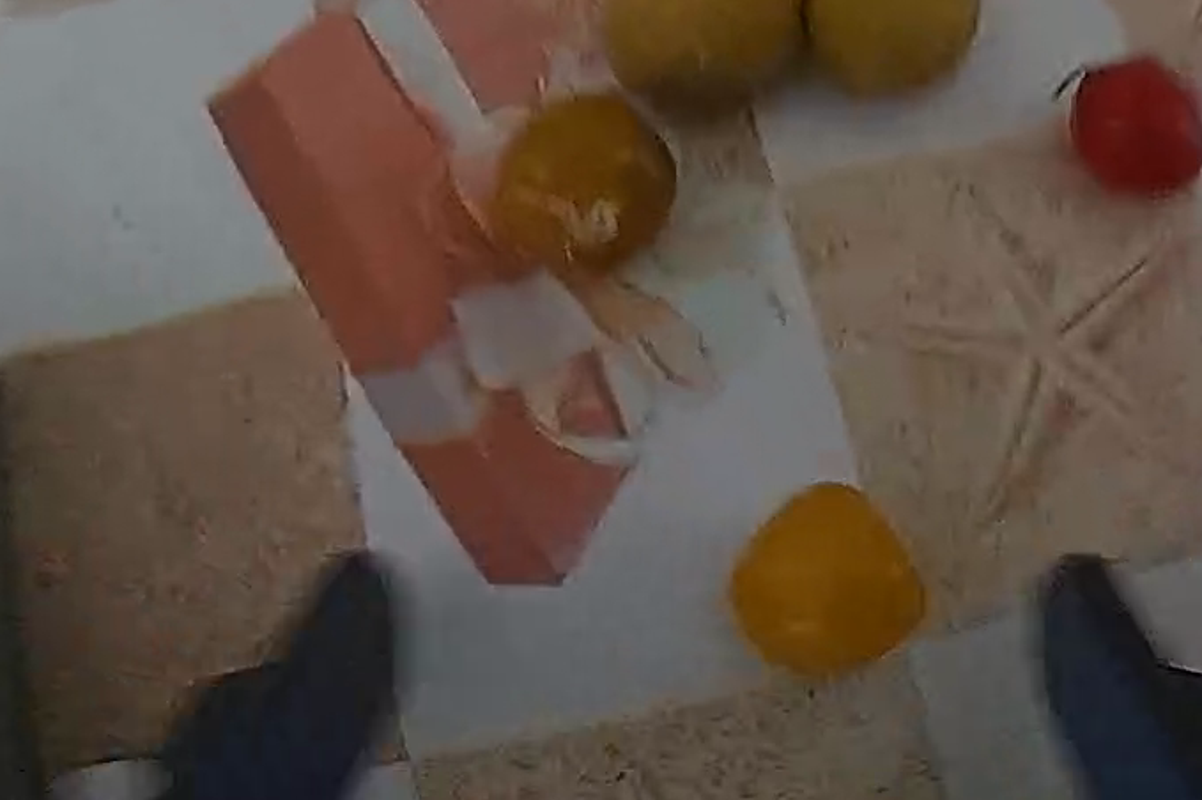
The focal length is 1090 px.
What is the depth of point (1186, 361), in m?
0.146
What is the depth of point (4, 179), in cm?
15.3
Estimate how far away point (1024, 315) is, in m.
0.149
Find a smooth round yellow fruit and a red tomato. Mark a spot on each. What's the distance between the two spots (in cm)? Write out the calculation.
Smooth round yellow fruit: at (827, 593), depth ≈ 11.8 cm
Red tomato: at (1132, 115), depth ≈ 14.5 cm
Offset in the image plane ≈ 7.4 cm
Depth offset = 14.5 - 11.8 = 2.7 cm
Total distance = √(offset in the image plane² + depth offset²) = √(7.4² + 2.7²) = 7.9 cm
